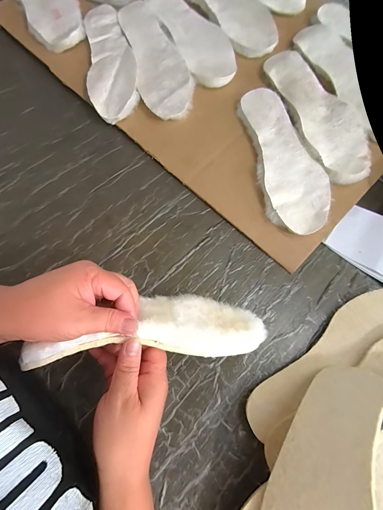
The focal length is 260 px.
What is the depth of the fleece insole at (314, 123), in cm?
44.0
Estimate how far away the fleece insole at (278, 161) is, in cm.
42.2
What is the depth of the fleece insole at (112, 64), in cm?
48.7
